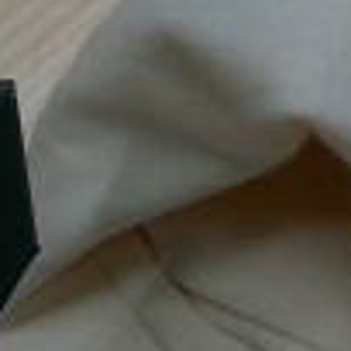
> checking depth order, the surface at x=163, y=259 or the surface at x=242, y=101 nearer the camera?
the surface at x=242, y=101
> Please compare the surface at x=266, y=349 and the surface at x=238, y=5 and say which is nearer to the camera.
The surface at x=238, y=5 is nearer.
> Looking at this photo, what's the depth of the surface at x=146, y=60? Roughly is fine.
Its depth is about 10 cm.
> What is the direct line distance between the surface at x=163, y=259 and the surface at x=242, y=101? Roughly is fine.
It comes to 4 cm.
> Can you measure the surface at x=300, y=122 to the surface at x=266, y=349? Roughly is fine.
About 5 cm.
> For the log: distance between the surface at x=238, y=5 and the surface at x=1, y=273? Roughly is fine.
It's about 4 cm.
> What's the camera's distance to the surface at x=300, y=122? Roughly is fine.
That's 9 cm.
